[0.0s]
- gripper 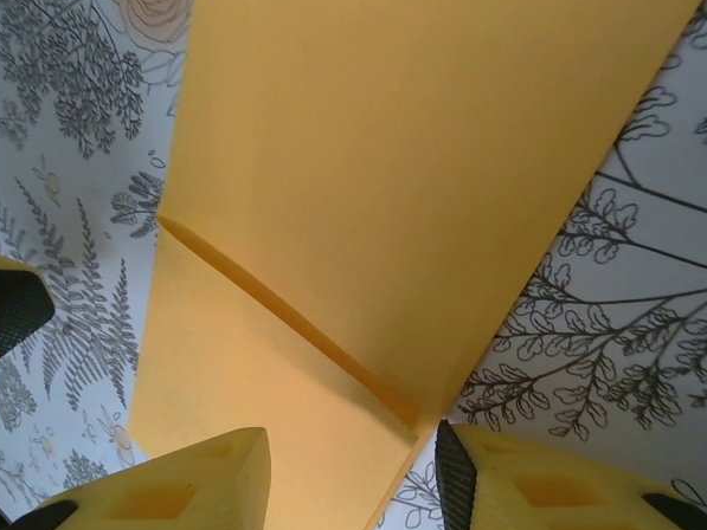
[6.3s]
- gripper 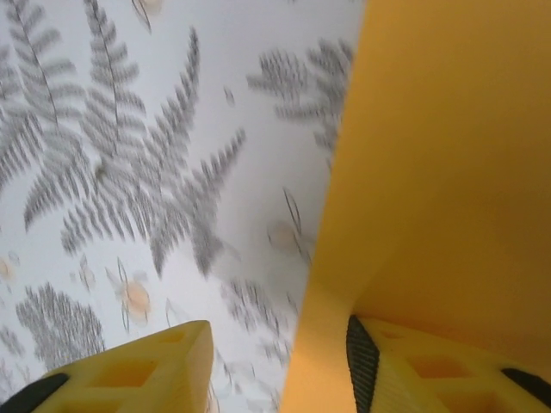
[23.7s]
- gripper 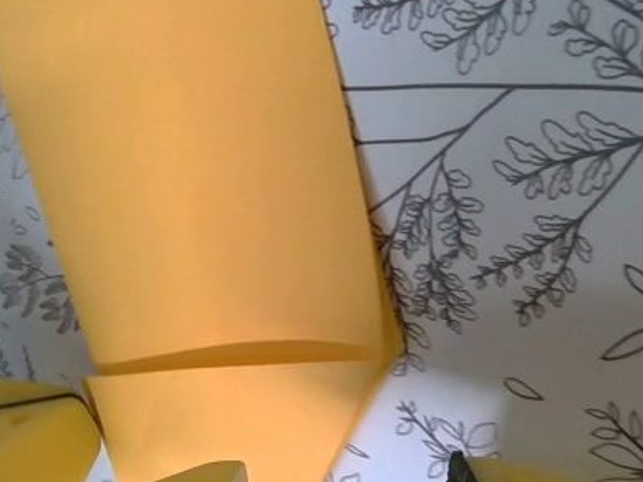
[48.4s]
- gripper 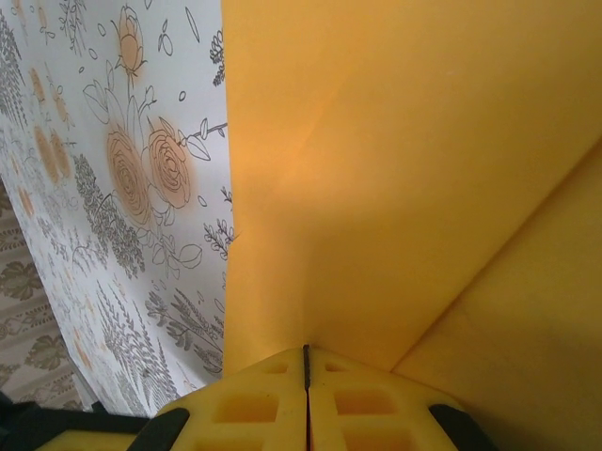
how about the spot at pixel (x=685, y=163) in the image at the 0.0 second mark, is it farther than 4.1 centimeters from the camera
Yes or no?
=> Yes
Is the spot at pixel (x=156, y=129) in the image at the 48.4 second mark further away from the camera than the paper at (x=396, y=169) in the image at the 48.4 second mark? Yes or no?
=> Yes
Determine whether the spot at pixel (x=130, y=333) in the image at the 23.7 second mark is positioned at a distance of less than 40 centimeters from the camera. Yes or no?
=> Yes
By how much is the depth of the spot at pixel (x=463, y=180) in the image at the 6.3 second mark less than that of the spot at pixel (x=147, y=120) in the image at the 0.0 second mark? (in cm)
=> 5
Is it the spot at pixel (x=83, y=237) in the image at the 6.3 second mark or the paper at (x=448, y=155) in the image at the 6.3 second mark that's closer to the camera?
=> paper at (x=448, y=155) in the image at the 6.3 second mark
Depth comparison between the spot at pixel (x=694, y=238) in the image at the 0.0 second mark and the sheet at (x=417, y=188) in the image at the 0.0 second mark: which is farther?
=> sheet at (x=417, y=188) in the image at the 0.0 second mark
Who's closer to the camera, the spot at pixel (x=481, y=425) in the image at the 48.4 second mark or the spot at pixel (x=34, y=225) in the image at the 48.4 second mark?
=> spot at pixel (x=481, y=425) in the image at the 48.4 second mark
